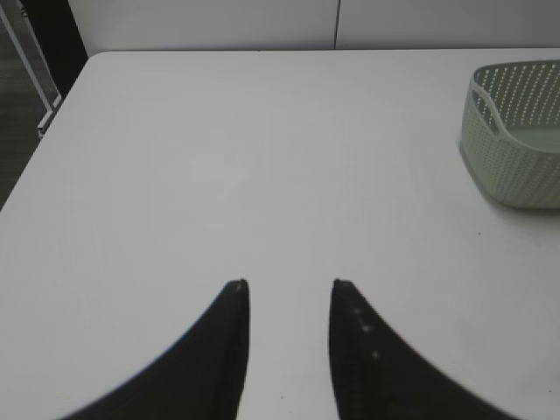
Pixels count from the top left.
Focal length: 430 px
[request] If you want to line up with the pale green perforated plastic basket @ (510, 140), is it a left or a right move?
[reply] Right.
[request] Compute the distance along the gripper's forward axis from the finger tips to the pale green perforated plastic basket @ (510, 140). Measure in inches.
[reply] Around 11.0 inches.
